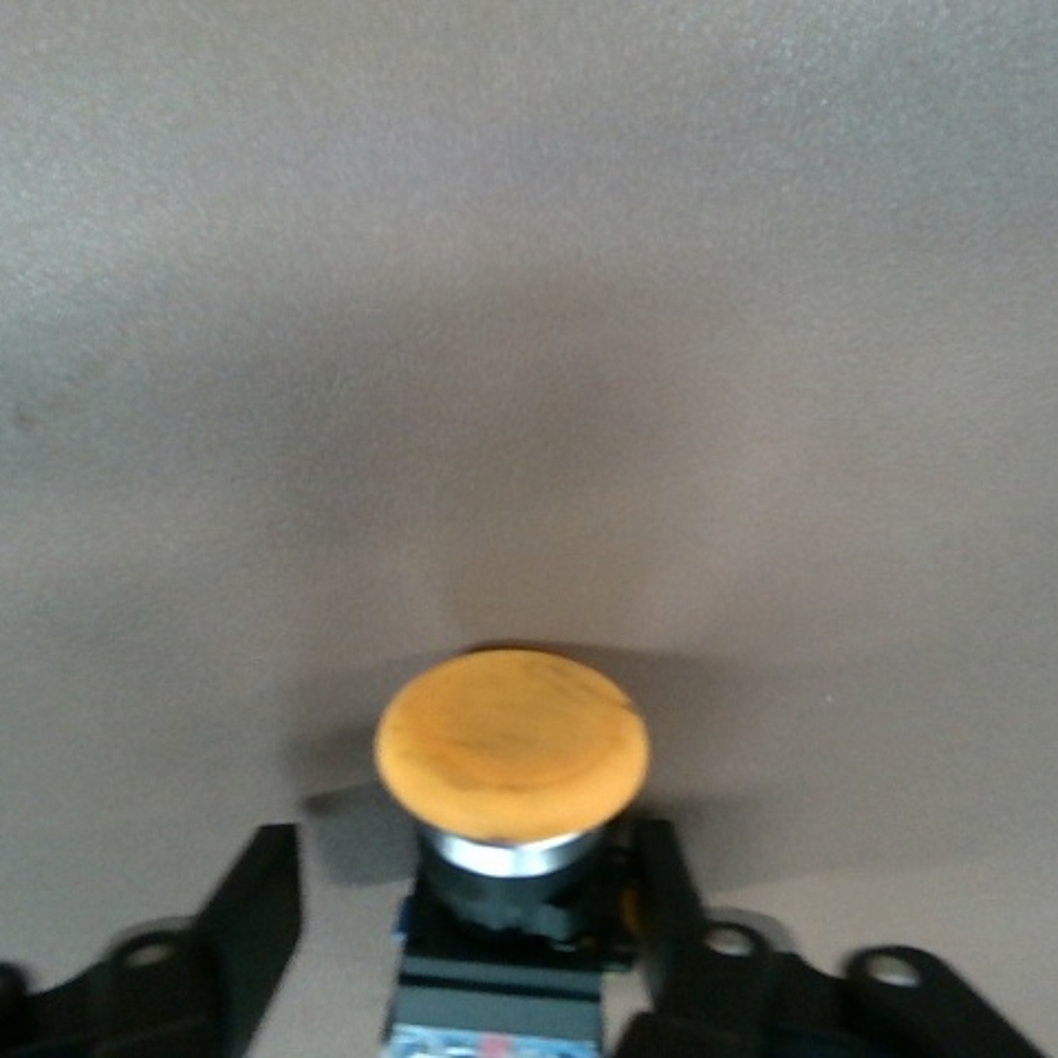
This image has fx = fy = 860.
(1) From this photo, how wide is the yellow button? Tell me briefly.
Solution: Side to side, the width of the yellow button is about 3.8 centimeters.
